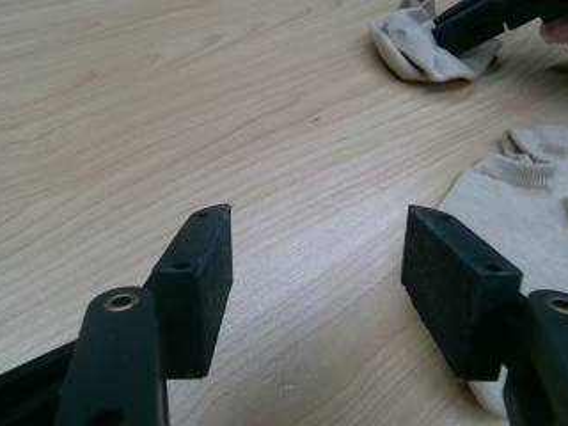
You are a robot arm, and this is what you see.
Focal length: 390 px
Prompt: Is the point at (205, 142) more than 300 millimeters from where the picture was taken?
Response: No

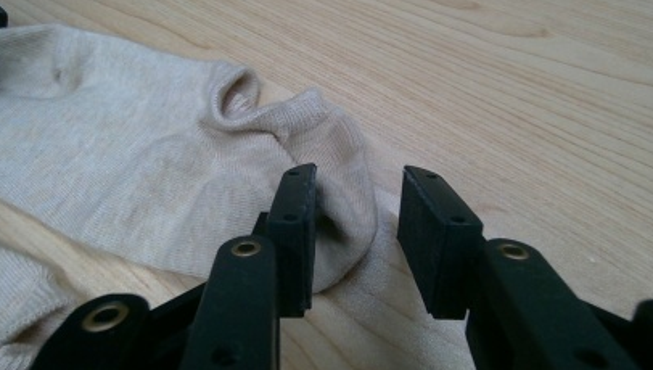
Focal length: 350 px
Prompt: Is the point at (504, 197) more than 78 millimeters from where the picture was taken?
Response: Yes

